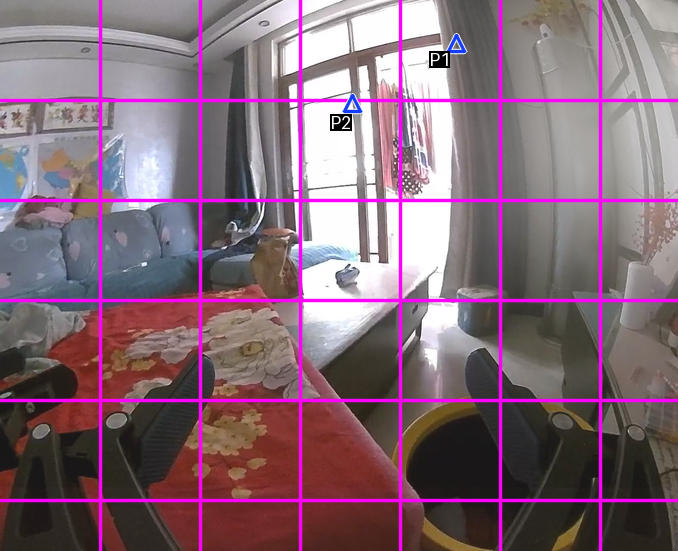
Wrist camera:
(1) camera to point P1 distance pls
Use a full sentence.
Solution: The distance from the camera to point P1 is 1.59 m.
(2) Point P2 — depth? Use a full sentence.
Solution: From the look of it, point P2 is 2.40 m from the camera.
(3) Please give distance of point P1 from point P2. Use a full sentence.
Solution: Going straight from point P1 to point P2 covers 1.08 m.
